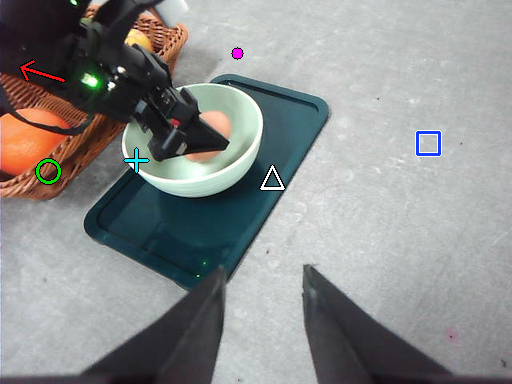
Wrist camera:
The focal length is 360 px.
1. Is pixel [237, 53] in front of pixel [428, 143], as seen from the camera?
No
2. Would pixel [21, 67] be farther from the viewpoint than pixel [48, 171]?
No
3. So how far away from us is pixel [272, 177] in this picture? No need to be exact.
377 mm
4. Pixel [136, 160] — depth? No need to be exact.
338 mm
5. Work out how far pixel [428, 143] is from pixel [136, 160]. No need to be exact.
302 mm
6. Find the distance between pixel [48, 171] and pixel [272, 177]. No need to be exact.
211 mm
